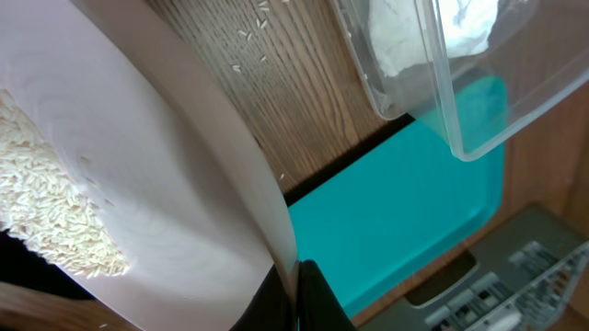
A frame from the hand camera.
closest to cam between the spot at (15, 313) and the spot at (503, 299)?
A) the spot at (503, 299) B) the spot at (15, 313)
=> B
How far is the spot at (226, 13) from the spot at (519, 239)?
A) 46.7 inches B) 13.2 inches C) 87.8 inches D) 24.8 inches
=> D
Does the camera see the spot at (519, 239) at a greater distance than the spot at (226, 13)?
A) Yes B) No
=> A
